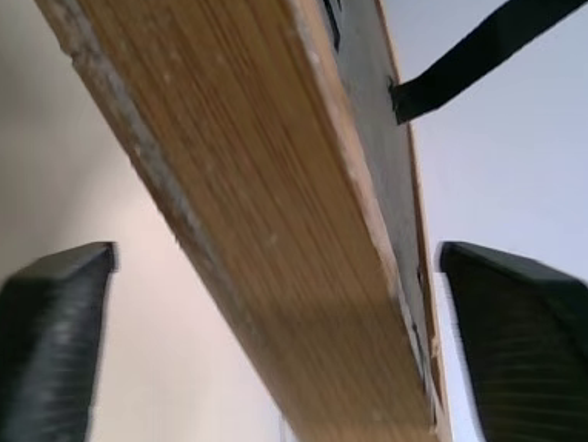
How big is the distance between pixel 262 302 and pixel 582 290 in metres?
0.04

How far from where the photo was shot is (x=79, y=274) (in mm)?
85

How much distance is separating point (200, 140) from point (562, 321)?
4.7cm

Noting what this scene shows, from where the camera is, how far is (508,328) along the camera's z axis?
8.4 centimetres

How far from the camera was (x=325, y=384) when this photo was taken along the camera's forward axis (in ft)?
0.34

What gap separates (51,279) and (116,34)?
0.03 metres

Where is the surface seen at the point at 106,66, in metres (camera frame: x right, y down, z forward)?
(-0.022, -0.018, 0.070)

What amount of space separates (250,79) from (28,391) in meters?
0.04

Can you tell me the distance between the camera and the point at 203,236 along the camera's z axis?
8.1cm

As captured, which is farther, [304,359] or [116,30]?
[304,359]

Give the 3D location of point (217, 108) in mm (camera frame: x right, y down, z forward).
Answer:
(-9, -13, 71)

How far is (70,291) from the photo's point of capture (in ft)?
0.26

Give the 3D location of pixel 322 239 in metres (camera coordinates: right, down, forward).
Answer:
(0.004, 0.002, 0.081)

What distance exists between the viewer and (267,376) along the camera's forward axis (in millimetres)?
103

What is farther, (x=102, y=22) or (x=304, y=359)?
(x=304, y=359)

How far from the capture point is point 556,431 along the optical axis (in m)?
0.07

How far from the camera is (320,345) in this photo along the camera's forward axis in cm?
9.6

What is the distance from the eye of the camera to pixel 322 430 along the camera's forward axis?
11.2 centimetres
